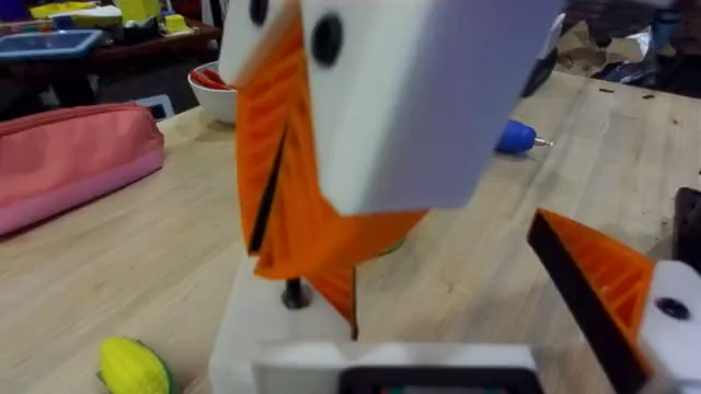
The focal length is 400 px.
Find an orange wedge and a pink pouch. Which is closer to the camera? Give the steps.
Orange wedge: pixel (597, 273), depth ≈ 10.5 cm
Pink pouch: pixel (66, 164), depth ≈ 45.3 cm
Depths: 10.5 < 45.3
Answer: orange wedge
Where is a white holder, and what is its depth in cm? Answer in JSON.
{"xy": [254, 317], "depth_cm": 12.0}
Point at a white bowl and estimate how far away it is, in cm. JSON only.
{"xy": [214, 93], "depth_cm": 57.9}
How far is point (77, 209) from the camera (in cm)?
46.6
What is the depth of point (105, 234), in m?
0.431
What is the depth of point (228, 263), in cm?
39.7
